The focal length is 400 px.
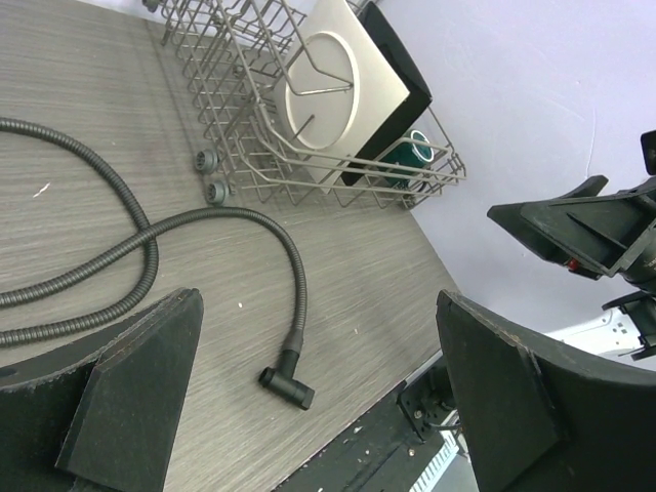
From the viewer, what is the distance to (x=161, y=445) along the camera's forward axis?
11.1 centimetres

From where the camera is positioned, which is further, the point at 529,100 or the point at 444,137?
the point at 444,137

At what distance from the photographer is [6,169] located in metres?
0.39

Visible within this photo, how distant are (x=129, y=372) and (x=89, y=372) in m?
0.02

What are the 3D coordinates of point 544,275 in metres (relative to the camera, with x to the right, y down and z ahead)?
(0.416, 0.052, 0.771)

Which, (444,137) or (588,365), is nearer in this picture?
(588,365)

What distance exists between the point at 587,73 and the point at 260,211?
0.60 m

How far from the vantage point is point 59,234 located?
0.39 meters

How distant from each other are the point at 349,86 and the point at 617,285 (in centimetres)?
58.2

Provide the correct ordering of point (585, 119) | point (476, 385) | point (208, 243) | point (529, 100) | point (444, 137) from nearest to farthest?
point (476, 385) < point (208, 243) < point (585, 119) < point (529, 100) < point (444, 137)

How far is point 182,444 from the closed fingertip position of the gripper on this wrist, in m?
0.30

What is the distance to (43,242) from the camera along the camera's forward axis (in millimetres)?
379

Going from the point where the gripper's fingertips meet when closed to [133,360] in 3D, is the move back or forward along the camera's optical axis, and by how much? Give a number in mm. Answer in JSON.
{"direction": "back", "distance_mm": 54}

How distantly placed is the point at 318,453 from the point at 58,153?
437 mm

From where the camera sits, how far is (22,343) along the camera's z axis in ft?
1.07

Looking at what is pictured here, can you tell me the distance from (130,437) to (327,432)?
0.41m

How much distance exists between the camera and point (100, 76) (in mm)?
527

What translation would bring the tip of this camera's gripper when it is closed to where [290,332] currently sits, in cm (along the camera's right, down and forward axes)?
(-4.4, 8.6, 35.0)

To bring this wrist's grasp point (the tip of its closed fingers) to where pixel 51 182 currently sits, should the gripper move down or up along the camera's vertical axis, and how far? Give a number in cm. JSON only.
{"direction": "up", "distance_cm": 8.6}

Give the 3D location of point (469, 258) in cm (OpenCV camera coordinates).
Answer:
(30.0, 2.3, 85.5)

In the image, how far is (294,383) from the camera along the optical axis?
0.45 metres

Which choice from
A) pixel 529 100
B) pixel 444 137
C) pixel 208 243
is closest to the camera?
pixel 208 243

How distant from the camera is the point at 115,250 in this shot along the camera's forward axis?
15.82 inches

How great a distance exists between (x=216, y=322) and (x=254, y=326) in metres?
0.05

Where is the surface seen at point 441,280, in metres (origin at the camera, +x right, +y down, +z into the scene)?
(0.228, 0.065, 0.817)

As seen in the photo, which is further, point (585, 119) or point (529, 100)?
point (529, 100)

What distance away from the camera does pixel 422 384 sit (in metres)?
0.60
